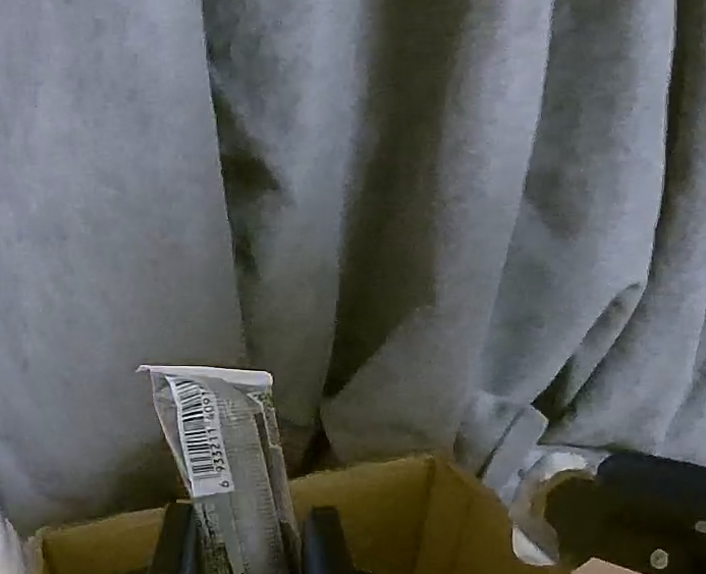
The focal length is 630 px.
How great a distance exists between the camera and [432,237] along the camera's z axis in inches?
11.77

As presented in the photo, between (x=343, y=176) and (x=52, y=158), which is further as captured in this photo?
(x=343, y=176)

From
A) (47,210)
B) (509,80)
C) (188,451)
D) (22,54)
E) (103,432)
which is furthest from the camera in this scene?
(103,432)

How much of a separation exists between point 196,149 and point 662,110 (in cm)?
29.4

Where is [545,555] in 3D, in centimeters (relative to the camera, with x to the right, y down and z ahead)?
(5.2, 6.7, 14.8)

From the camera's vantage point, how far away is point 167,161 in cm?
23.7

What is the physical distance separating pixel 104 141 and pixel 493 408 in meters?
0.295

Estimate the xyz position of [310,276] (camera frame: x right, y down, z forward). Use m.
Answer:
(-0.021, -0.005, 0.304)

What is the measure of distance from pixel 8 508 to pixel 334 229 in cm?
24.7

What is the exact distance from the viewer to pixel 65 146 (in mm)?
228

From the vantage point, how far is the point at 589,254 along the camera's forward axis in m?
0.390

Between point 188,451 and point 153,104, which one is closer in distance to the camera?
point 188,451

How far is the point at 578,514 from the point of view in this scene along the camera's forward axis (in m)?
0.142

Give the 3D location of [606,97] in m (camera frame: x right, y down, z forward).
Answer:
(0.159, -0.119, 0.355)

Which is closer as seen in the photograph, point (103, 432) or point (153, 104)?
point (153, 104)

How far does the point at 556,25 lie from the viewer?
0.361 meters

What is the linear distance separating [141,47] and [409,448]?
0.829 feet

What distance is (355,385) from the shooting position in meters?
0.350

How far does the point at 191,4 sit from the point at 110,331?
14.7 centimetres

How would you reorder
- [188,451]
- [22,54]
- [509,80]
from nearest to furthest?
[188,451] → [22,54] → [509,80]

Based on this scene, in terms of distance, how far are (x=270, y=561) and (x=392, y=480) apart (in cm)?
24.5

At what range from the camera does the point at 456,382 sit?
335 mm

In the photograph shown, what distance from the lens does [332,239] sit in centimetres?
30.8
